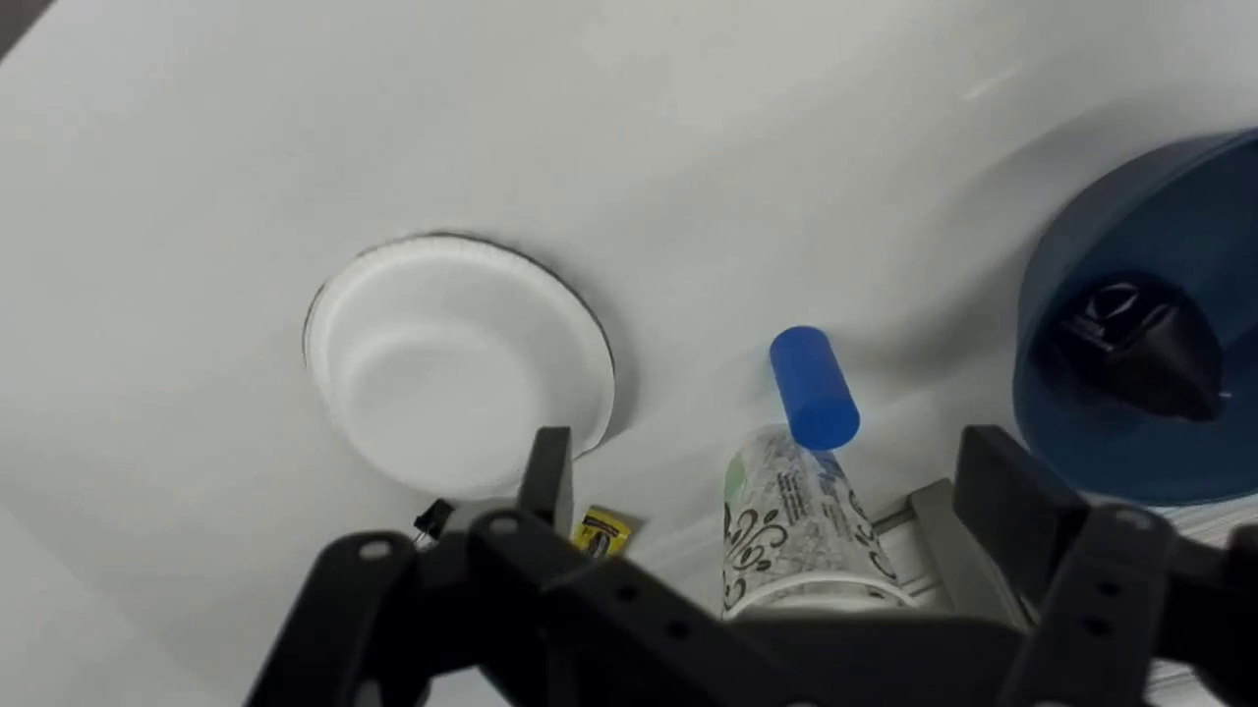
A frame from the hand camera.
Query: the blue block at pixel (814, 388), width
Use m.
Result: 0.029 m
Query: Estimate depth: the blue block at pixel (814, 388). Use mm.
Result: 306 mm
